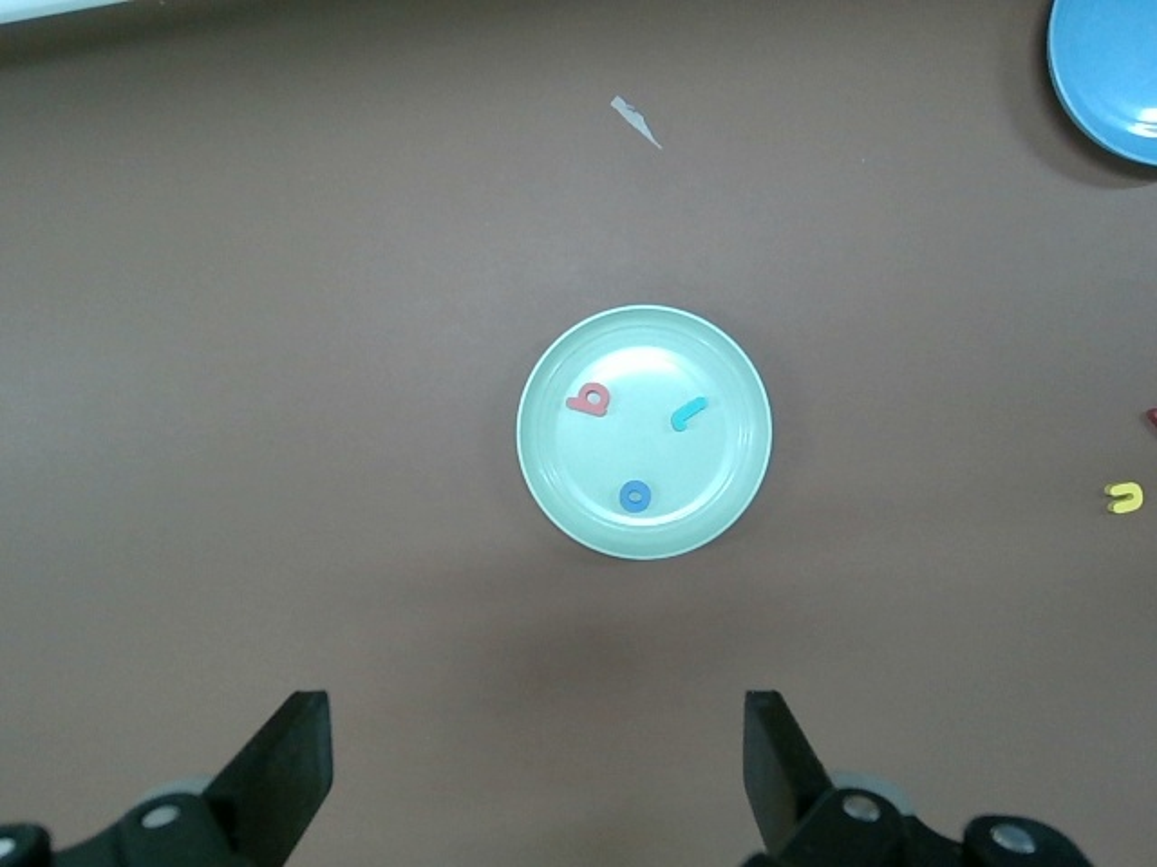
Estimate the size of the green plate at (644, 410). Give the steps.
Actual size ~ 19.6 cm
Edge pixels: (517, 432), (771, 432)
Size in pixels = 771 - 517 = 254 px
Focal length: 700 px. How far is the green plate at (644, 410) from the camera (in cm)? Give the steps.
Depth = focal length * actual size / size in pixels = 700 * 19.6 / 254 = 54.0 cm
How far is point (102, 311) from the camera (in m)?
0.571
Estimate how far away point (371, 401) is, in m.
0.572
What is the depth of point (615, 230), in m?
0.558
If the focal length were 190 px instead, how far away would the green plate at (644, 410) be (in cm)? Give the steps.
Depth = focal length * actual size / size in pixels = 190 * 19.6 / 254 = 14.7 cm
